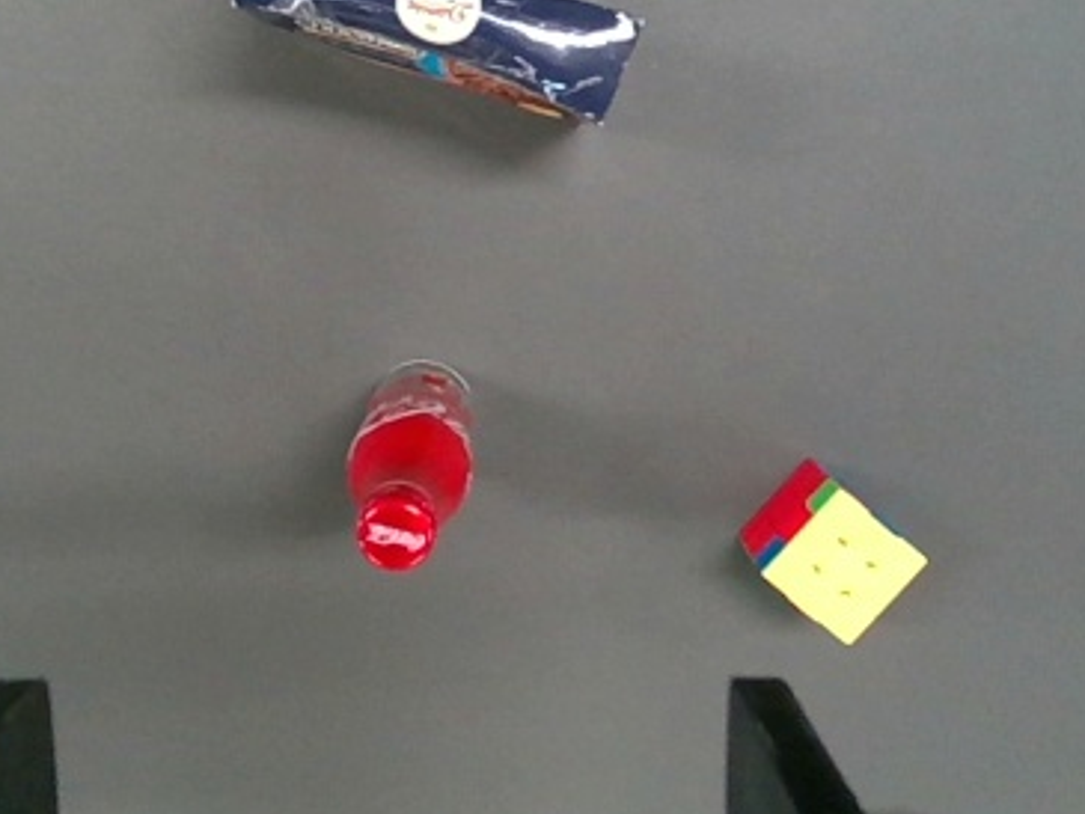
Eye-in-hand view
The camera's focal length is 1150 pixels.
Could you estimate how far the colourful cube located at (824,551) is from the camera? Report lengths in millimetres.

533 millimetres

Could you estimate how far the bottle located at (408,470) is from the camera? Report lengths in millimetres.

437 millimetres

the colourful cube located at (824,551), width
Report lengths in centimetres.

7.1 centimetres

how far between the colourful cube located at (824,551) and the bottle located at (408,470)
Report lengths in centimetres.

22.0 centimetres

